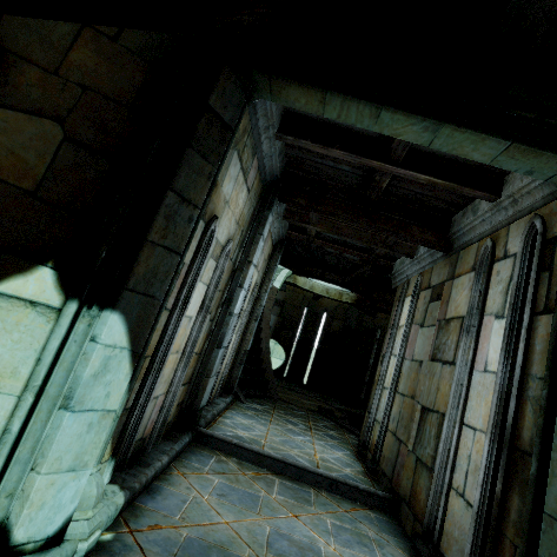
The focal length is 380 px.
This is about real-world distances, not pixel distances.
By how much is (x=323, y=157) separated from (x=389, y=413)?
4640 millimetres

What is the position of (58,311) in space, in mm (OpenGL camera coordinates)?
(-1395, -192, -2501)

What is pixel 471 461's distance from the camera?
12.8 feet

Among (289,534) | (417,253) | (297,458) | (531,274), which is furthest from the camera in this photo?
(417,253)

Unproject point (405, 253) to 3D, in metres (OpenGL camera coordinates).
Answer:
(2.65, 0.55, -7.68)

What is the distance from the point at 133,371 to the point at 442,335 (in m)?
4.35

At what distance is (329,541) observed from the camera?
407 cm

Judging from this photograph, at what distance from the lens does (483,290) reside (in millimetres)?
4497

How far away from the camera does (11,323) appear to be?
7.87ft

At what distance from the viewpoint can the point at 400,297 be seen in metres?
8.48

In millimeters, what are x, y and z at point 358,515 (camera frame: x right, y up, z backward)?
(1013, -2907, -4987)

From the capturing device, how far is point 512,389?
342 centimetres

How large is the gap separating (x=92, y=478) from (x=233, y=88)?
3003 millimetres

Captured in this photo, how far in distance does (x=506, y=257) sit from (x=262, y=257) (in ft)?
16.2

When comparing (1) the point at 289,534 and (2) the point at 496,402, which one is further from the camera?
(1) the point at 289,534

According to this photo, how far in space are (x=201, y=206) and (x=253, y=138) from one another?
1.72m

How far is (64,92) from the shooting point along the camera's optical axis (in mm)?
2451

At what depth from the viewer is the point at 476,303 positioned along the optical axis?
470 centimetres

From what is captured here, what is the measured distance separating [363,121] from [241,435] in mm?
5604

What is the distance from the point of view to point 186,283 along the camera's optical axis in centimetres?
366

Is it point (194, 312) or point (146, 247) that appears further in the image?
point (194, 312)

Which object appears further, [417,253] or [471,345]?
[417,253]

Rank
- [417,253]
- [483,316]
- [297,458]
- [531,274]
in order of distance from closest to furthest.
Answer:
[531,274] < [483,316] < [297,458] < [417,253]
